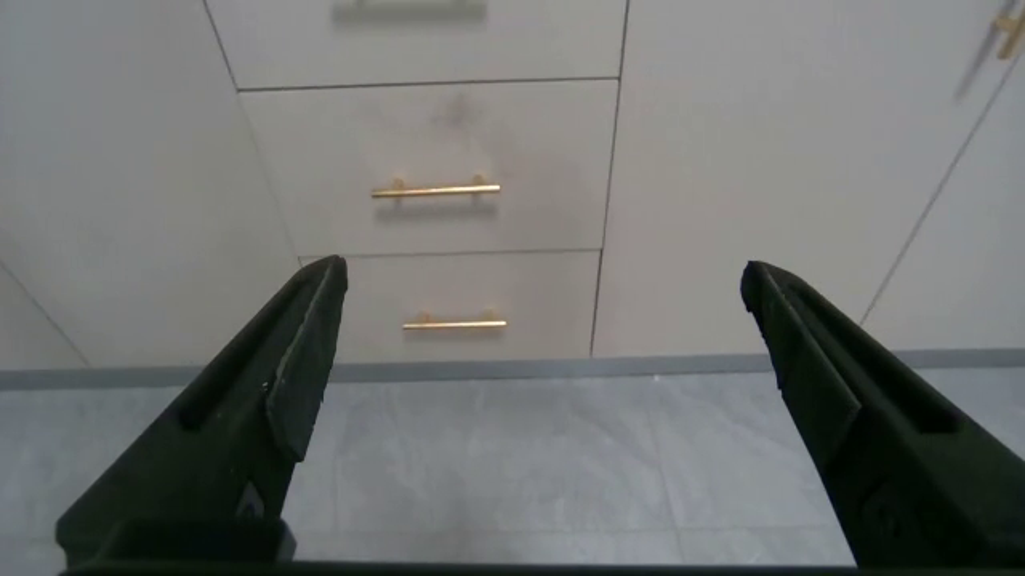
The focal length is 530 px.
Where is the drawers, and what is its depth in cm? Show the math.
Position in the image: (433, 160)
Edge pixels: (272, 172), (607, 165)
Apparent size = √((607 - 272)² + (172 - 165)²) = 335 px
Real size ≈ 35.6 cm
Distance = focal length × real size / apparent size = 530 × 35.6 / 335 = 56.3 cm
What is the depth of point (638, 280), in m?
0.664
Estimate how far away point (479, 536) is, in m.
0.706
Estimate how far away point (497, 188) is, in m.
0.563
